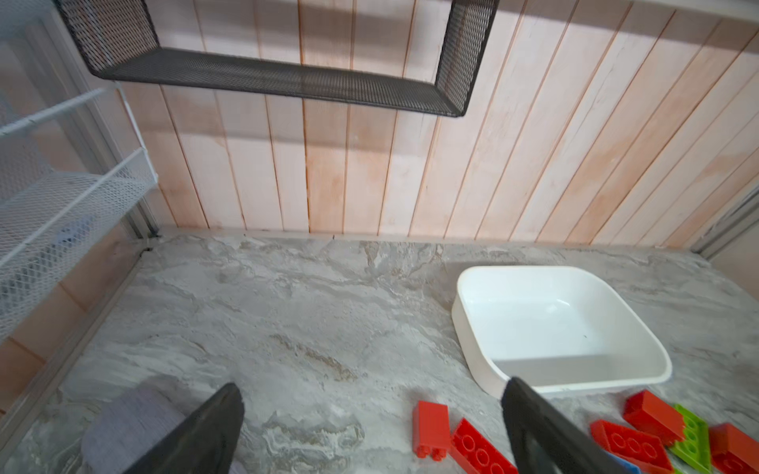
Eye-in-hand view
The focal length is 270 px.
the small red lego seen at (431,413) offset left or right of the jaws (cm): right 6.6
Vertical direction from the gripper's centerline to the small red lego seen at (431,413) in wrist view: down
fingertips to the small red lego seen at (431,413) along approach axis (cm): 11.5
